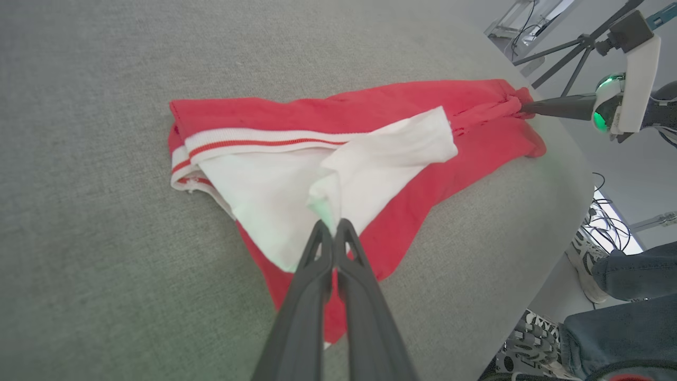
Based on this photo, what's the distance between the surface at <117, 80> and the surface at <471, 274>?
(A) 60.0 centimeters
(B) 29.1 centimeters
(B)
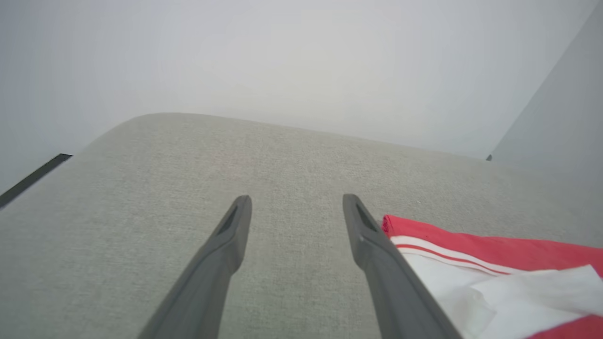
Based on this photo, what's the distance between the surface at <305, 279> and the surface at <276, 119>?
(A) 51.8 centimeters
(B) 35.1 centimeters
(A)
